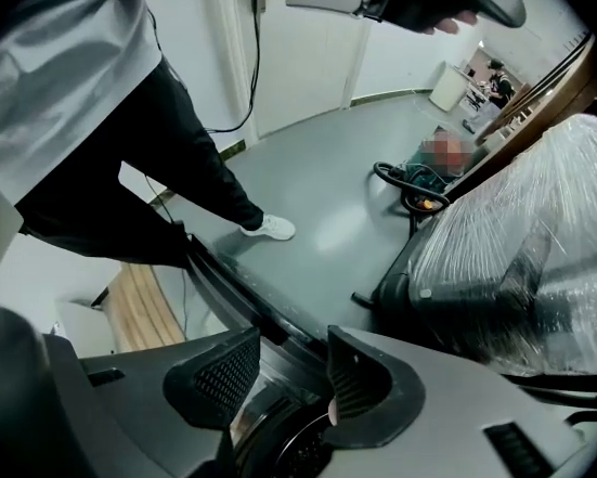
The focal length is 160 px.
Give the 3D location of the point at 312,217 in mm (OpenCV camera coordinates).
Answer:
(80, -123, 928)

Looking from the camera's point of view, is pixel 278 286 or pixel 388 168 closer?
pixel 278 286

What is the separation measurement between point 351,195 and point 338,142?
1.628 feet

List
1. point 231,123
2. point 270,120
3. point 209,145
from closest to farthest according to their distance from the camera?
1. point 209,145
2. point 231,123
3. point 270,120

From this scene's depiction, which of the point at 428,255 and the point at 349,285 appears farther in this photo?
the point at 349,285

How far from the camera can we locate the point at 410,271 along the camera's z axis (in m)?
0.628

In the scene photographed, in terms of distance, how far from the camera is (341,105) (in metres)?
1.308

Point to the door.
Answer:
(306, 54)

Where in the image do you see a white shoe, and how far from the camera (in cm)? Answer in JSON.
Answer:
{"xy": [269, 227], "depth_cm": 78.6}

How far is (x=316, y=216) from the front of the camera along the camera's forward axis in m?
0.931

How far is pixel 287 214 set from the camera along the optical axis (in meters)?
0.922

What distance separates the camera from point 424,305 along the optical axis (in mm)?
486

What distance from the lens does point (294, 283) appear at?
80.3cm

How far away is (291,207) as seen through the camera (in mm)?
937

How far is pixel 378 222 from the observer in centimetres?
95.3

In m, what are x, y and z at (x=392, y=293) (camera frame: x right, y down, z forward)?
(0.420, 0.234, 0.653)

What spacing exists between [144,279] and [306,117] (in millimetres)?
1696

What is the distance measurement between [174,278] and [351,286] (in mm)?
999

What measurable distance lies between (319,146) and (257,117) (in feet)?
1.555
